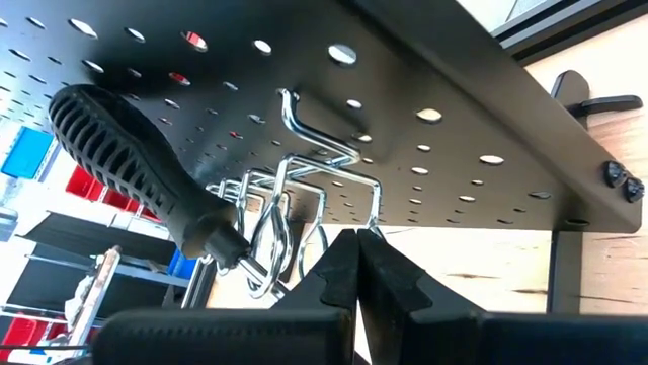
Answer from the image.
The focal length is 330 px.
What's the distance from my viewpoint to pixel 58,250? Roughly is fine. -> 2741mm
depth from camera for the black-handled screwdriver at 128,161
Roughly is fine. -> 109mm
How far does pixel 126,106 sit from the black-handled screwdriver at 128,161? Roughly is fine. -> 20mm
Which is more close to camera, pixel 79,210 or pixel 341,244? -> pixel 341,244
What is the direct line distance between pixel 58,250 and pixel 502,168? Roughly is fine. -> 3569mm
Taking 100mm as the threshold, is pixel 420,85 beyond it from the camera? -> no
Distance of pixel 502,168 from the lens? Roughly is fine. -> 89mm
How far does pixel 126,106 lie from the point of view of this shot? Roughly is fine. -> 114mm
